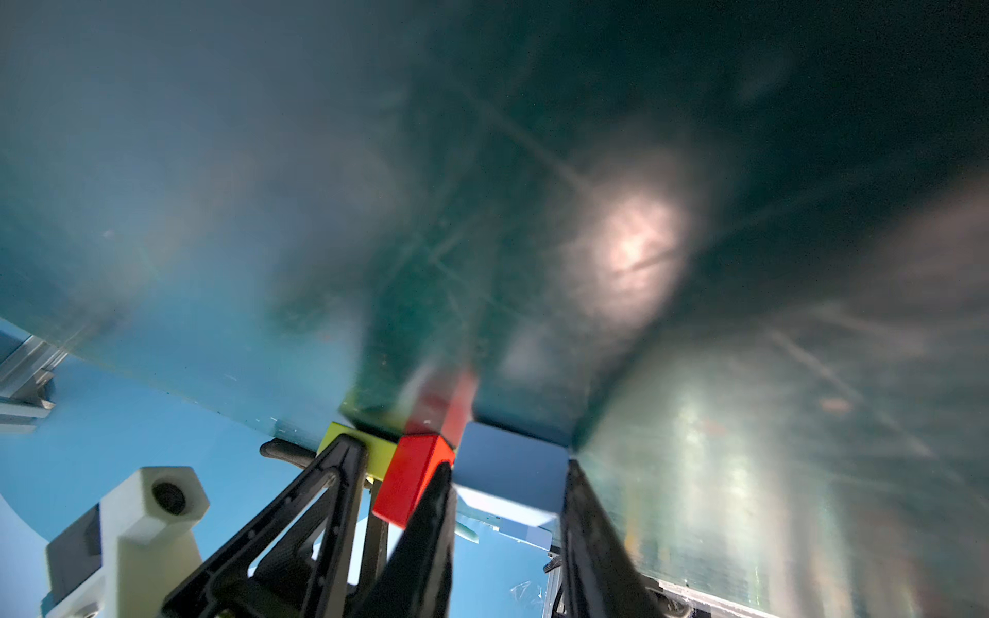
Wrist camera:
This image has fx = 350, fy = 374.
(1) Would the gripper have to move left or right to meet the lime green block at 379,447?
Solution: left
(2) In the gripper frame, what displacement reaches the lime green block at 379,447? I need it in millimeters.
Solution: 57 mm to the left, then 39 mm down, then 53 mm forward
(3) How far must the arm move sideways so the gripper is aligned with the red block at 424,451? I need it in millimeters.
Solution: 31 mm to the left
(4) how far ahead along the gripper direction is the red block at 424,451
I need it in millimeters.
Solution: 32 mm
